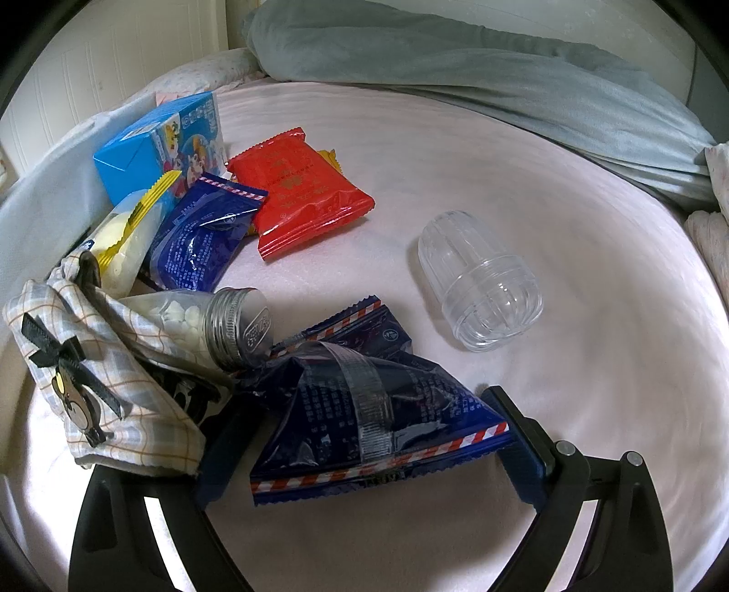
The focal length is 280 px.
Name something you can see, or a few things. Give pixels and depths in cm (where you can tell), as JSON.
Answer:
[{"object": "dark blue packet", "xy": [378, 424], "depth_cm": 7.3}, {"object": "clear plastic capsule", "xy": [478, 282]}]

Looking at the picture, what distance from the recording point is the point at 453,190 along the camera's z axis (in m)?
0.241

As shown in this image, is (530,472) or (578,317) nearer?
(530,472)

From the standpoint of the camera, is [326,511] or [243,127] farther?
[243,127]

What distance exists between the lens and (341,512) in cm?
9.7

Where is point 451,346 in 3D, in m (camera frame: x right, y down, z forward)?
(0.043, 0.021, 0.152)

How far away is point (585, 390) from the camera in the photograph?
0.139 metres

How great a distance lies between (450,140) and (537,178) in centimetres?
11.9

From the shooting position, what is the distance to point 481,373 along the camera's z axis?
143mm

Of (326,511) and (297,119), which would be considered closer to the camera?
(326,511)

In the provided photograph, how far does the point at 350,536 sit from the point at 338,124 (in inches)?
16.55

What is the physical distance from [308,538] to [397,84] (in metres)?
0.580

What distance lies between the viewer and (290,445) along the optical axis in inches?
2.78

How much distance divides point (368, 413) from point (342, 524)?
0.068 meters

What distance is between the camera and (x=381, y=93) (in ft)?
1.360

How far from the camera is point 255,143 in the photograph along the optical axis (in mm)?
295

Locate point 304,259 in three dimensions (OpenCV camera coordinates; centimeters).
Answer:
(-4.6, -3.3, 18.4)

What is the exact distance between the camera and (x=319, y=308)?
0.527 feet
